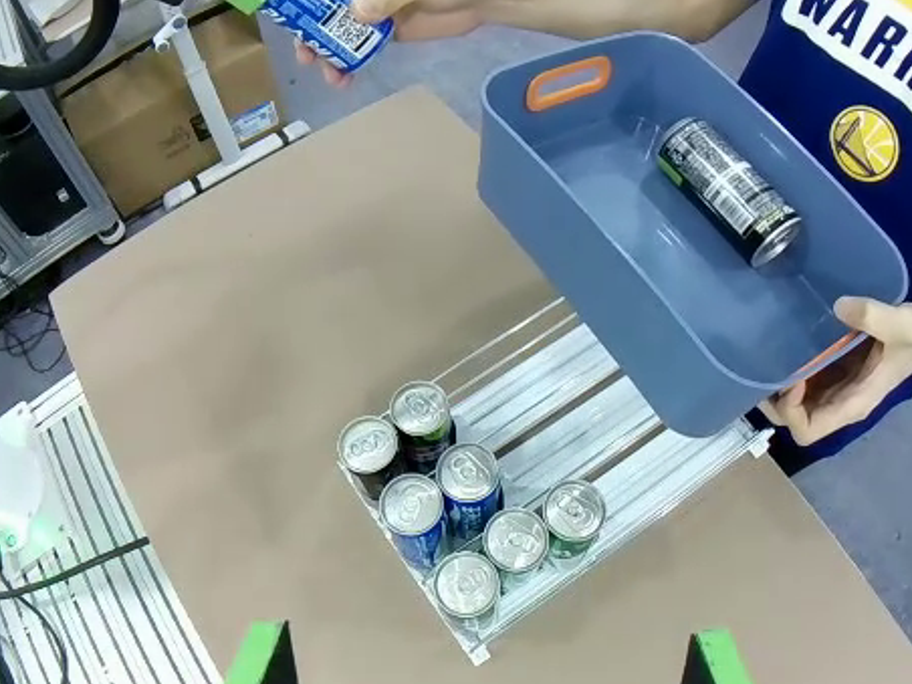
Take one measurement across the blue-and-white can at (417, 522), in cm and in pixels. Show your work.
Physical size ≈ 4.9 cm
Edges: (382, 522), (442, 522)
Apparent size = 442 - 382 = 60 px
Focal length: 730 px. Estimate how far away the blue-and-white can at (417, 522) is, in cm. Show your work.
Distance from the camera = focal length · physical size / apparent size = 730 · 4.9 / 60 = 59.6 cm
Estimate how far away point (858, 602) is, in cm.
67.5
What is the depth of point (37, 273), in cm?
184.4
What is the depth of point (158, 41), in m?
1.42
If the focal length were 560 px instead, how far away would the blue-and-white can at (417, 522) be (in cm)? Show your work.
Distance from the camera = focal length · physical size / apparent size = 560 · 4.9 / 60 = 45.7 cm
